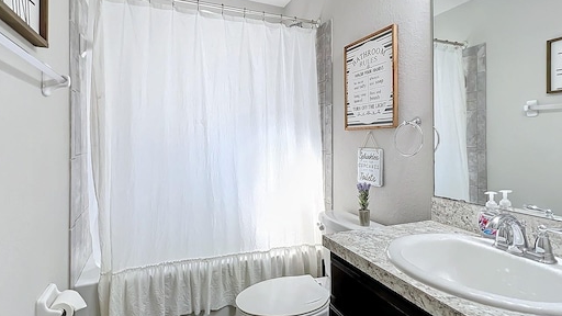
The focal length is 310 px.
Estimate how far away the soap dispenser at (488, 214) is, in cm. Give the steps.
Edge pixels: (493, 191), (484, 236)
Physical size ≈ 16.3 cm
Size in pixels = √((493 − 484)² + (236 − 191)²) = 46 px
Distance from the camera = focal length × physical size / size in pixels = 310 × 16.3 / 46 = 109.8 cm
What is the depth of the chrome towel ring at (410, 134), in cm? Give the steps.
Edge pixels: (412, 118), (411, 157)
Physical size ≈ 18.4 cm
Size in pixels = √((412 − 411)² + (157 − 118)²) = 39 px
Distance from the camera = focal length × physical size / size in pixels = 310 × 18.4 / 39 = 146.3 cm
